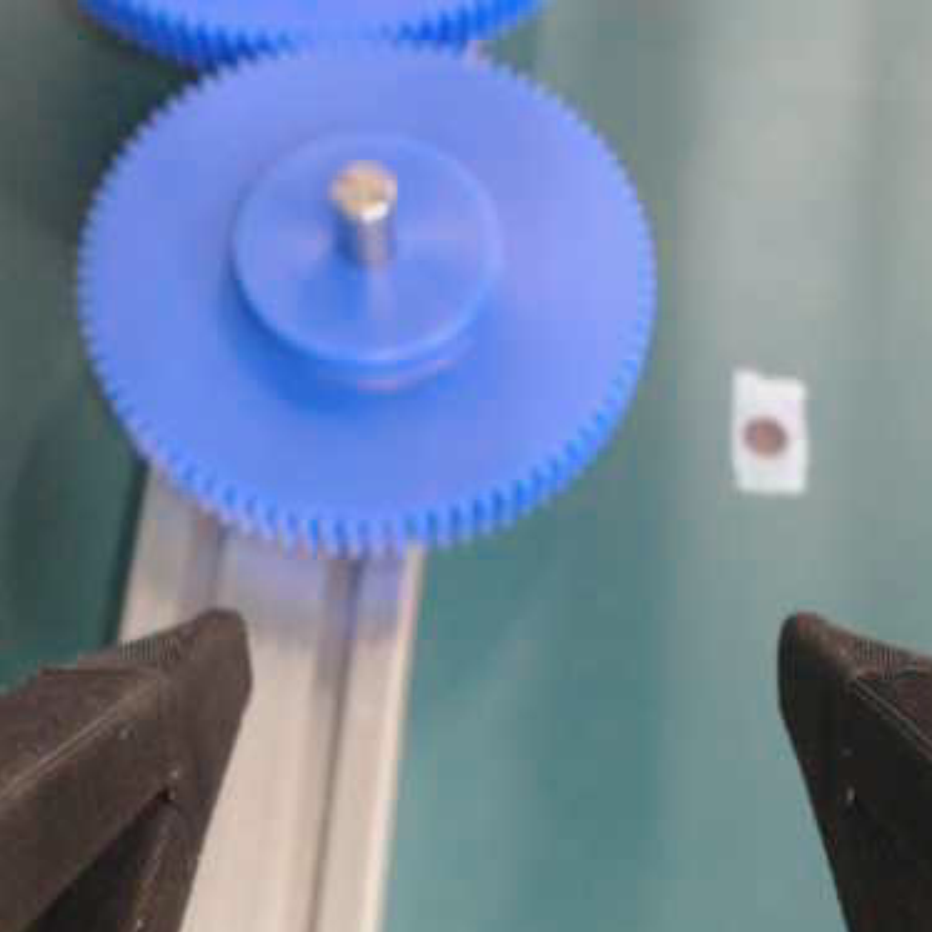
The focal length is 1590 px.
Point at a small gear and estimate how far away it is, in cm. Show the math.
Location: (366, 261)
Edges: (86, 338), (650, 257)
Span in the image = √((650 - 86)² + (338 - 257)²) = 570 px
Real span ≈ 12.1 cm
Distance from the camera = focal length · real span / span in the image = 1590 · 12.1 / 570 = 33.8 cm
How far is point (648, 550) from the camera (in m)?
0.38
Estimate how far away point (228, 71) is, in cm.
35.6
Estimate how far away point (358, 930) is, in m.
0.33
